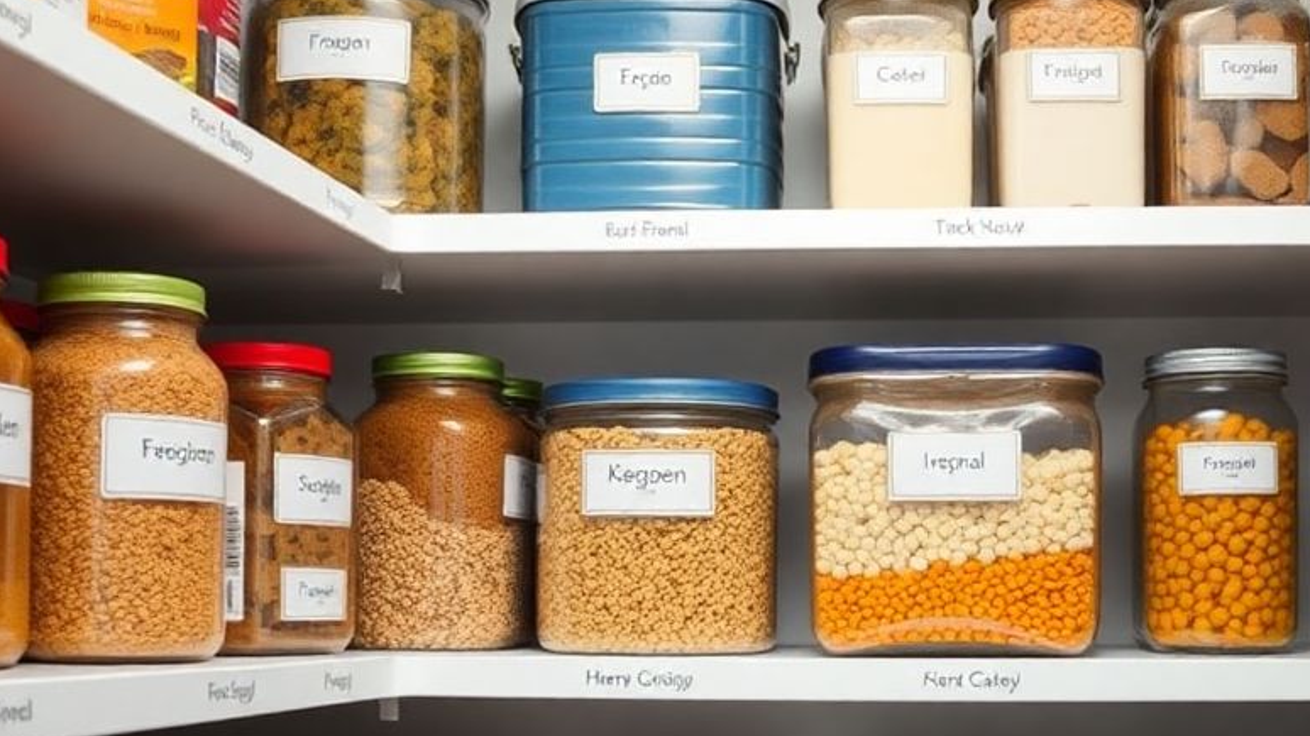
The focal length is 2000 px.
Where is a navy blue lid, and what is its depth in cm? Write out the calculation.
Location: (955, 359)
Opposite edges: (808, 359), (1099, 357)
Size in pixels = √((1099 - 808)² + (359 - 357)²) = 291 px
True size ≈ 16.3 cm
Depth = focal length · true size / size in pixels = 2000 · 16.3 / 291 = 112.0 cm
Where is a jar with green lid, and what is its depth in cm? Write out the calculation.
Location: (126, 471)
Opposite edges: (121, 276), (129, 659)
Size in pixels = √((129 - 121)² + (659 - 276)²) = 383 px
True size ≈ 17.7 cm
Depth = focal length · true size / size in pixels = 2000 · 17.7 / 383 = 92.4 cm
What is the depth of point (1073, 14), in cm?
113.9
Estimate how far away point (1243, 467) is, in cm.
112.2
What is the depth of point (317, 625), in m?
1.085
